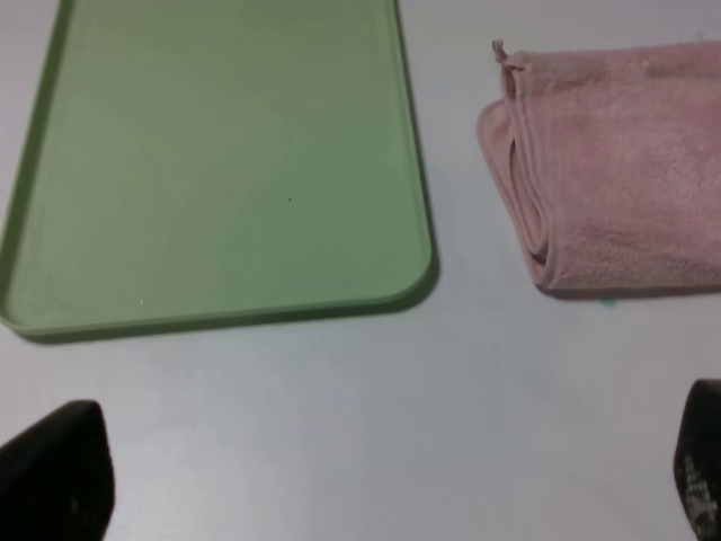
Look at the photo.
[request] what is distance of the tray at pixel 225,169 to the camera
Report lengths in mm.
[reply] around 464 mm
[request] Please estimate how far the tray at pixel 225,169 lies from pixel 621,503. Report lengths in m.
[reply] around 0.311 m
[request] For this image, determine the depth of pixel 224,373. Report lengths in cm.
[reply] around 38.4 cm
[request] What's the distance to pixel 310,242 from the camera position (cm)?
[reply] around 42.7 cm
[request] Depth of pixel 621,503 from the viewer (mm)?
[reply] around 335 mm
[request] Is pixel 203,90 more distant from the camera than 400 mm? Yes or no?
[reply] yes
